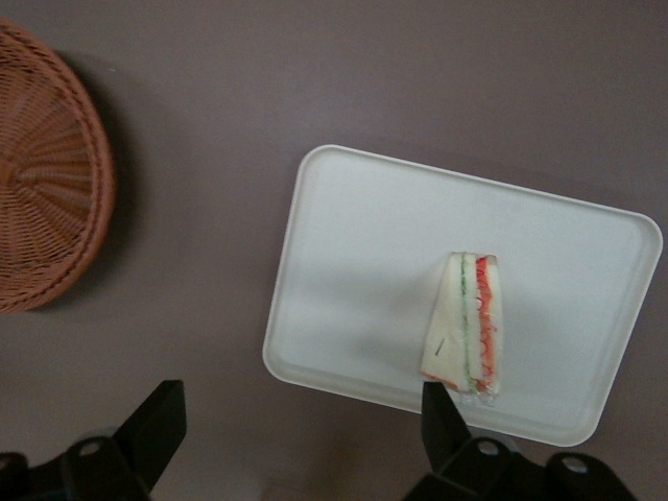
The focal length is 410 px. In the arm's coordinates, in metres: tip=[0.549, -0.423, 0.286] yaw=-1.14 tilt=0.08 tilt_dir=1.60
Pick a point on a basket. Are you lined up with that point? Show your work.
Basket: at (56, 171)
Where the gripper would land: (343, 269)
Gap right in the picture ≈ -0.306 m
Gap up in the picture ≈ 0.110 m
Picture right, in the arm's axes = (cos(yaw), sin(yaw)) = (cos(-1.14), sin(-1.14)) = (0.418, -0.909)
Picture up, in the arm's axes = (-sin(yaw), cos(yaw)) = (0.909, 0.418)
Move = gap right × picture right + gap up × picture up = -0.306 × (0.418, -0.909) + 0.110 × (0.909, 0.418) = (-0.028, 0.324) m
New position = tip + move = (0.549, -0.423) + (-0.028, 0.324) = (0.521, -0.099) m
Distance to move = √((-0.028)² + 0.324²) = 0.325 m
Lined up (within 0.02 m)? 0.325 ≥ 0.02, so no
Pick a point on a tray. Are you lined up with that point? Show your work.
Tray: at (377, 223)
Where the gripper would land: (343, 269)
Gap right in the picture ≈ 0.037 m
Gap up in the picture ≈ 0.049 m
Picture right, in the arm's axes = (cos(yaw), sin(yaw)) = (cos(-1.14), sin(-1.14)) = (0.418, -0.909)
Picture up, in the arm's axes = (-sin(yaw), cos(yaw)) = (0.909, 0.418)
Move = gap right × picture right + gap up × picture up = 0.037 × (0.418, -0.909) + 0.049 × (0.909, 0.418) = (0.060, -0.013) m
New position = tip + move = (0.549, -0.423) + (0.060, -0.013) = (0.609, -0.436) m
Distance to move = √(0.060² + (-0.013)²) = 0.061 m
Lined up (within 0.02 m)? 0.061 ≥ 0.02, so no
